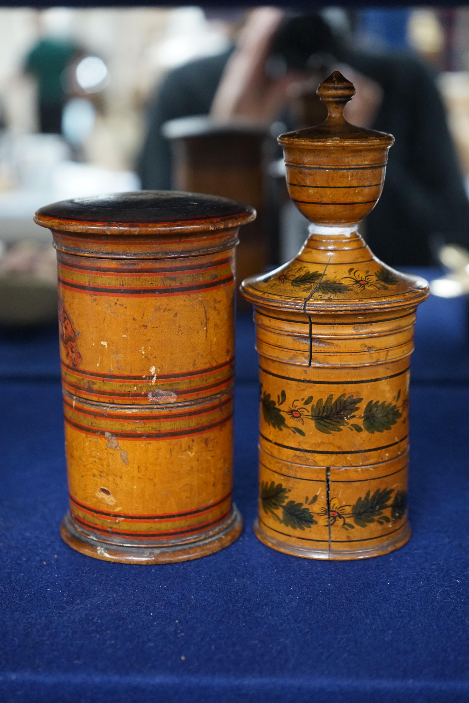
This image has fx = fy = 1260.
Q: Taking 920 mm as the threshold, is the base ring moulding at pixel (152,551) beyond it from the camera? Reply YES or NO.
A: NO.
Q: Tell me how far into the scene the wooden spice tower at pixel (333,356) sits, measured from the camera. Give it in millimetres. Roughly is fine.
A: About 516 mm.
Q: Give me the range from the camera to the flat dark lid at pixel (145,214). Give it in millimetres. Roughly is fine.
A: About 503 mm.
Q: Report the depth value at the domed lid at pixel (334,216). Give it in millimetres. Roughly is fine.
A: About 521 mm.
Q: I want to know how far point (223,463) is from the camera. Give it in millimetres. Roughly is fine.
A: About 551 mm.
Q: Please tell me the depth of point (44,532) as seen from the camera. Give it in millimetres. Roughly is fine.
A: About 563 mm.
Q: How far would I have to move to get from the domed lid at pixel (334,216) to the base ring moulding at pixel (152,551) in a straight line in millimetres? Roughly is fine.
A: About 161 mm.
